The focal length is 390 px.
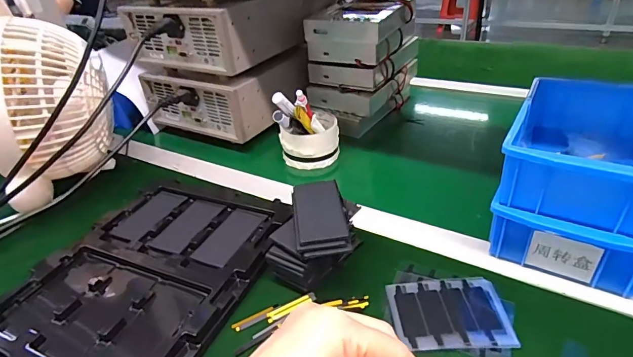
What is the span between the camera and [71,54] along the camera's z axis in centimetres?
53.8

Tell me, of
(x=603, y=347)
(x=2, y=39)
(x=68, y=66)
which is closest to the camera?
(x=603, y=347)

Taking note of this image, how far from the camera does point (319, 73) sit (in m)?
0.676

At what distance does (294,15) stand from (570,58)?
64.5 cm

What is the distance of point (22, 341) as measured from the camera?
1.124 feet

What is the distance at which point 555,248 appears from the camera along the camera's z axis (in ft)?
1.187

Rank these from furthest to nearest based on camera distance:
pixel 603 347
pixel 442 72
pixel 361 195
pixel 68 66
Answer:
1. pixel 442 72
2. pixel 361 195
3. pixel 68 66
4. pixel 603 347

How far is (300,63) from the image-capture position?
673mm

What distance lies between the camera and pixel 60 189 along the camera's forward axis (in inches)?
21.92

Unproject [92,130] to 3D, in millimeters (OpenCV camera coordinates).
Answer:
(-298, -64, 525)

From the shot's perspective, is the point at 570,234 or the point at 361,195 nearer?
the point at 570,234

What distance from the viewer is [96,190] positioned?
55.5 centimetres

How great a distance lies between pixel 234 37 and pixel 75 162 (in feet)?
0.904

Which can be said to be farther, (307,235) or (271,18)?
(271,18)

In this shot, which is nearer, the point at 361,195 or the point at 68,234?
the point at 68,234

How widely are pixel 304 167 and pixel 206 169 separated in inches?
5.77

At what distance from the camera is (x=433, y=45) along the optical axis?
1.053 metres

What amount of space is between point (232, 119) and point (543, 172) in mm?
439

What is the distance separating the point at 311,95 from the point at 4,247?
477mm

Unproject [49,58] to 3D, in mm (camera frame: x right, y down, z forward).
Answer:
(-337, -152, 499)

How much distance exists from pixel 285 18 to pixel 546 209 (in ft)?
1.569

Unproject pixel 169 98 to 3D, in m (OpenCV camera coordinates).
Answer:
(-0.233, -0.126, 0.626)

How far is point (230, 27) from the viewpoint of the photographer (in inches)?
21.30
